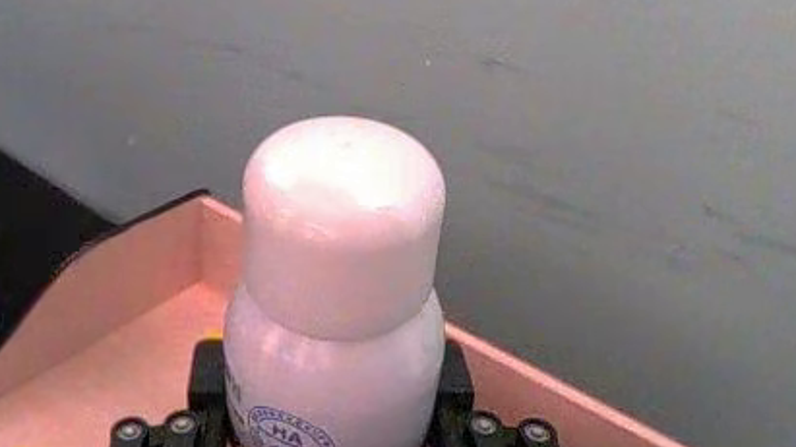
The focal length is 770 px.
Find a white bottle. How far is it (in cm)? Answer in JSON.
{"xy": [332, 331], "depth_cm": 12.3}
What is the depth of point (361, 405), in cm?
12.8
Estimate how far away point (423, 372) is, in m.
0.133
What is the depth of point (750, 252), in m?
0.309
